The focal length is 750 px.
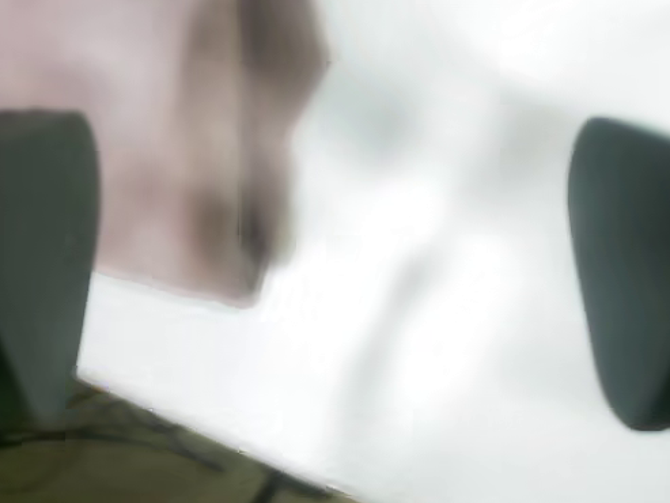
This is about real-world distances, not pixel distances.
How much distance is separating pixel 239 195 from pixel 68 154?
0.364 ft

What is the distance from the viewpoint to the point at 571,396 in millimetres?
192

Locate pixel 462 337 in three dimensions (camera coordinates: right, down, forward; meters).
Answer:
(0.033, 0.022, 0.196)

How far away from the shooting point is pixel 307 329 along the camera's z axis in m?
0.208

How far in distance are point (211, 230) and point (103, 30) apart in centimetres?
6.2

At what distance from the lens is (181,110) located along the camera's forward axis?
7.83 inches

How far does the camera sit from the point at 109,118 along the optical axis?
0.675ft

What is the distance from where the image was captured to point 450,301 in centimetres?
19.4

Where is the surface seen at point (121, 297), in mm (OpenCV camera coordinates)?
(-63, 13, 222)

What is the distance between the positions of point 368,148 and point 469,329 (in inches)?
2.11

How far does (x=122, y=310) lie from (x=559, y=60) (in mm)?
141

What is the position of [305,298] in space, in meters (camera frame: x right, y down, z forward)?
(-0.008, 0.013, 0.205)

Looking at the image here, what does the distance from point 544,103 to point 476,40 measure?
0.071 ft

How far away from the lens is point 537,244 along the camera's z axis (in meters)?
0.182

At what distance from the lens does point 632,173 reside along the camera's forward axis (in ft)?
0.284

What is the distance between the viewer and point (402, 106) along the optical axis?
7.15 inches

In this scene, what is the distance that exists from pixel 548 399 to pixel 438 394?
0.028 m

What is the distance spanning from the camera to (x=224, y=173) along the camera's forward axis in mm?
201
